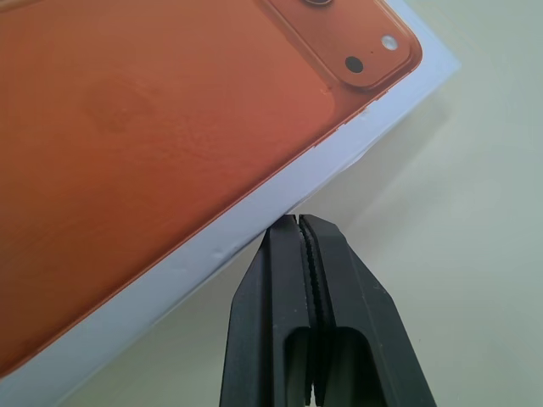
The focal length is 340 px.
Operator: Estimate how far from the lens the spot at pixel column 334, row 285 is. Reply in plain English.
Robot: 2.6 inches or so.
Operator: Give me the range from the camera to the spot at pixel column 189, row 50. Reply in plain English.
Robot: The spot at pixel column 189, row 50 sits about 4.2 inches away.
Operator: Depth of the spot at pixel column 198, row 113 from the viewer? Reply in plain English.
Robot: It's 4.0 inches away.
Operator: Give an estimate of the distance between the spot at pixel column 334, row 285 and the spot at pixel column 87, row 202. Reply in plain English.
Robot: 2.6 inches
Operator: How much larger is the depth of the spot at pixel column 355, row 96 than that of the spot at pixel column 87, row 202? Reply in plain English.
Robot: Something like 0.9 inches.
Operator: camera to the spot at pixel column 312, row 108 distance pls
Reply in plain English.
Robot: 4.2 inches or so.
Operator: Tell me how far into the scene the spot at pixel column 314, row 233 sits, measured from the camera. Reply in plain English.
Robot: Roughly 3.3 inches from the viewpoint.
